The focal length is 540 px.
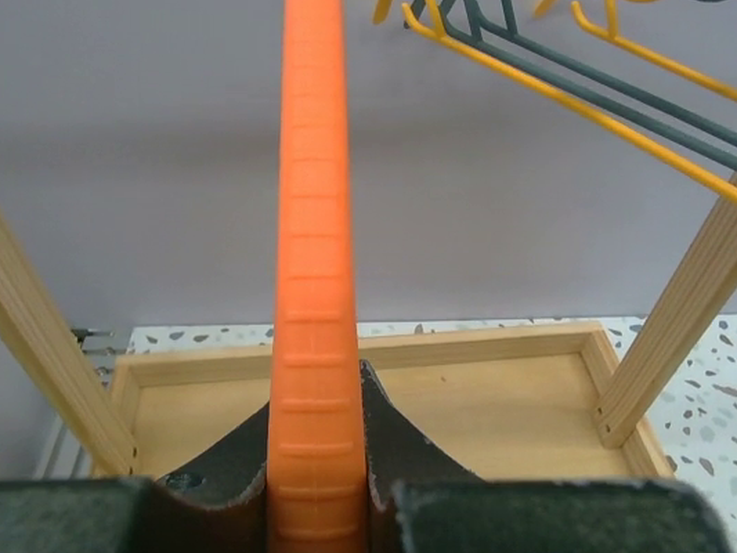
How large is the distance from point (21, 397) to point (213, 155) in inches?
14.33

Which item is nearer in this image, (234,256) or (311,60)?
(311,60)

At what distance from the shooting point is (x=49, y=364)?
0.398 metres

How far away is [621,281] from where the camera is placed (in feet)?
2.231

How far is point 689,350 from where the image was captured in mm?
465

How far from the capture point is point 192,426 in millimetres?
600

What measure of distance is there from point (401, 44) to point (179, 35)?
18.2 centimetres

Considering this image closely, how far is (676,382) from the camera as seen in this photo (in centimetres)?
65.8

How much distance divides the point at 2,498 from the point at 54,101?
21.16 inches

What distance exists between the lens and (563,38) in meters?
0.436

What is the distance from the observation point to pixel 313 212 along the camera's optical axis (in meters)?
0.074

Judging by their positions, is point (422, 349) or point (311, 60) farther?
point (422, 349)

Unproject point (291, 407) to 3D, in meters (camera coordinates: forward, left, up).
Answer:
(0.072, 0.010, -0.018)

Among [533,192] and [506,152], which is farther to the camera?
[533,192]

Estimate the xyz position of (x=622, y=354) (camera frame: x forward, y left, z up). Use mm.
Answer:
(684, -324, -100)

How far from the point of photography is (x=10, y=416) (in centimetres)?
58.5

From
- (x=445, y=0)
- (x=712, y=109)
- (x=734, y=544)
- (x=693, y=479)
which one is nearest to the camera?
(x=445, y=0)

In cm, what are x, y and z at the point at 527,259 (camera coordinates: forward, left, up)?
(64.3, -19.0, 2.1)

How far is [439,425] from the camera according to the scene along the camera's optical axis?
1.990ft

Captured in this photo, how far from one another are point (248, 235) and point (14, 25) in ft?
0.909

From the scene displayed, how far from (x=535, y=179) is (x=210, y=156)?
0.328m

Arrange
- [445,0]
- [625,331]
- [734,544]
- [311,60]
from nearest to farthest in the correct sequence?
[311,60] < [445,0] < [734,544] < [625,331]

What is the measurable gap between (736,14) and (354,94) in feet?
1.046
